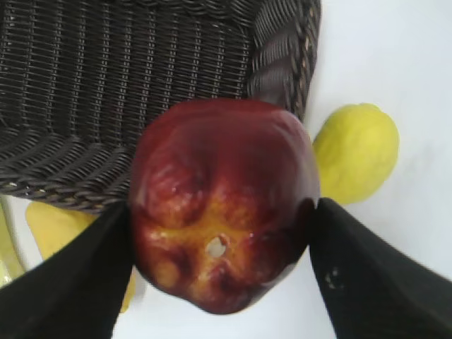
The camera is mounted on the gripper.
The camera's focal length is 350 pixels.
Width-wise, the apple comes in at 5.7 centimeters.
